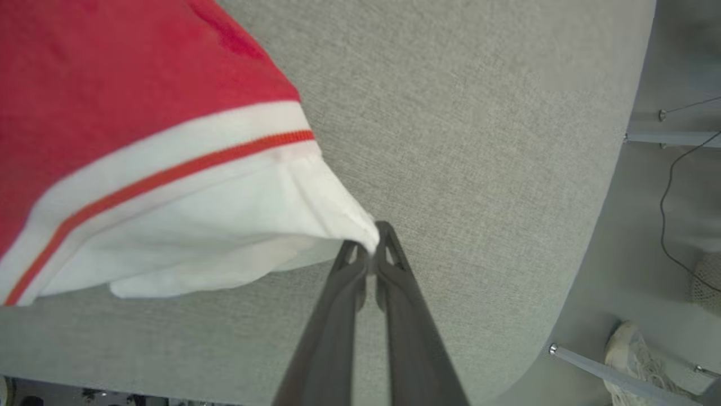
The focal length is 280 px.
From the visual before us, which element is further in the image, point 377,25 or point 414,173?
point 414,173

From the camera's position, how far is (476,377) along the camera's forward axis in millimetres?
204

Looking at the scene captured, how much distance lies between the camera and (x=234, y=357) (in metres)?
0.143

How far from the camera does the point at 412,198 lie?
6.08 inches

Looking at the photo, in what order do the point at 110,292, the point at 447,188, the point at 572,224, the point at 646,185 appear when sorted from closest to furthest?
the point at 110,292 → the point at 447,188 → the point at 572,224 → the point at 646,185

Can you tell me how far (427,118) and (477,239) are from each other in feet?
0.276

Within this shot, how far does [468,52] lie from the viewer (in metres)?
0.151

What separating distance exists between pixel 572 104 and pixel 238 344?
0.262 m

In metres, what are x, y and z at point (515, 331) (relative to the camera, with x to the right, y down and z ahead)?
(0.120, 0.099, 0.209)

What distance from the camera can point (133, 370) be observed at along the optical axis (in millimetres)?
124

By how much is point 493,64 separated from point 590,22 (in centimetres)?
10.3

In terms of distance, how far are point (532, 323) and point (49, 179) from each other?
29.3 cm

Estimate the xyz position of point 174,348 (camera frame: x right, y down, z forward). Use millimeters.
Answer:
(-88, 70, 129)

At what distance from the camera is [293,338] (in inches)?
5.98

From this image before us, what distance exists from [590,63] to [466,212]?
150mm

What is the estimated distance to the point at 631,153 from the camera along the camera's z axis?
85.3 cm

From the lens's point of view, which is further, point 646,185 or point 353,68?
point 646,185

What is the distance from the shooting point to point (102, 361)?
4.70 inches

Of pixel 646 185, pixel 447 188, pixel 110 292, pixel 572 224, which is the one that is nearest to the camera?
pixel 110 292

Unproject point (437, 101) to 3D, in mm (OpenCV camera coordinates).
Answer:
(43, -54, 150)

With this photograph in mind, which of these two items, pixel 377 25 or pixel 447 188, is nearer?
pixel 377 25

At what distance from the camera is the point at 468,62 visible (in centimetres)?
15.3

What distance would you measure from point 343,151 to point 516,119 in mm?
116
